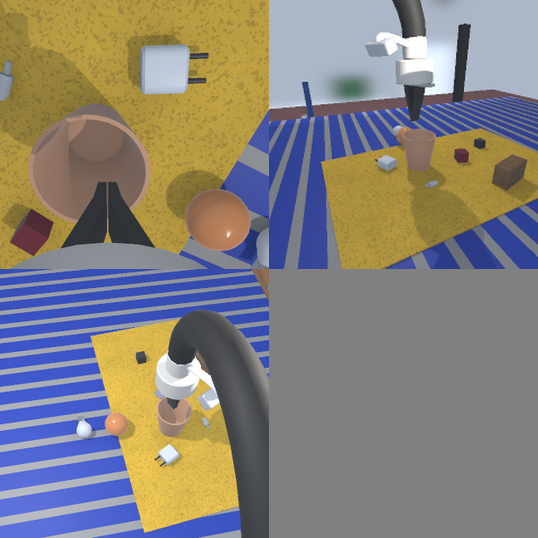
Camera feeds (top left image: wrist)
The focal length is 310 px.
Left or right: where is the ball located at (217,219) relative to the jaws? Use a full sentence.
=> The ball located at (217,219) is positioned to the gripper's right.
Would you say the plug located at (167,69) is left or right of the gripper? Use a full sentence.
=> Compared with the jaws, the plug located at (167,69) is off to the right.
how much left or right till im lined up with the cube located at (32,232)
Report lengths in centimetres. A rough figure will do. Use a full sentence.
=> Seen from the wrist camera, the cube located at (32,232) is offset from the fingertips by 7 cm to the left.
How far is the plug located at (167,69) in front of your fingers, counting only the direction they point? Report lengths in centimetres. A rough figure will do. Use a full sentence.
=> In the gripper's forward direction, the gap from the tips to the plug located at (167,69) measures 10 cm.
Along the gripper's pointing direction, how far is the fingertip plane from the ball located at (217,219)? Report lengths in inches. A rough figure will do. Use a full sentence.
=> The along-axis distance from the fingertips to the ball located at (217,219) works out to 3 in.
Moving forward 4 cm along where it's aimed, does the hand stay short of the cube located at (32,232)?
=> Yes
